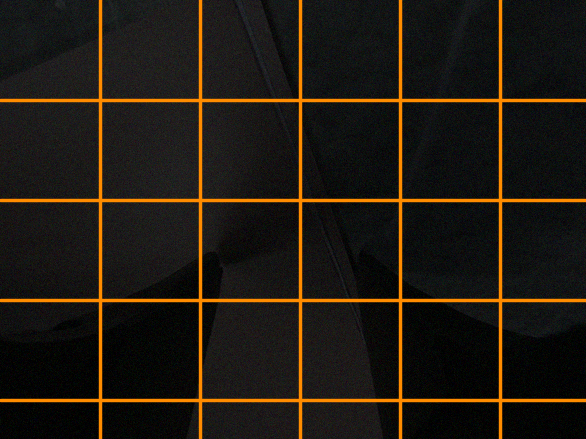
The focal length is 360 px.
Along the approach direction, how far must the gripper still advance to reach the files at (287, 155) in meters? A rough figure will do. 0.02 m
